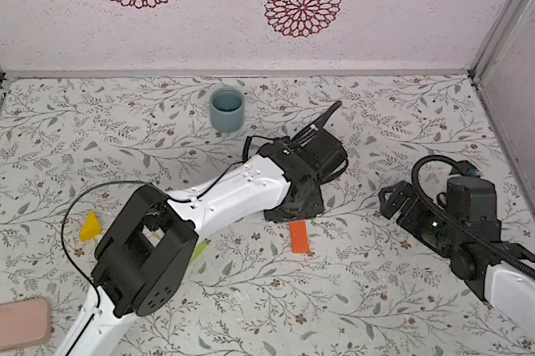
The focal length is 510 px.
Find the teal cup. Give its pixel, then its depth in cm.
(226, 107), 111.1 cm
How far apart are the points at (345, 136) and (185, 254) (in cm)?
66.3
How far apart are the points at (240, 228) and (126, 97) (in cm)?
42.8
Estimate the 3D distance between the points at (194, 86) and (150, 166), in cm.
25.1
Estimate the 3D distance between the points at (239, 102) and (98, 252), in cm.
56.7
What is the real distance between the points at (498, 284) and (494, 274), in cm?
1.2
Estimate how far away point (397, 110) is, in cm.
117.7
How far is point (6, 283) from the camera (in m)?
0.907
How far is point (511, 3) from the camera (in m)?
1.112
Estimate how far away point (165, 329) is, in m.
0.860
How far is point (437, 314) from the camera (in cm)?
87.3
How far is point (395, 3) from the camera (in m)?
1.146
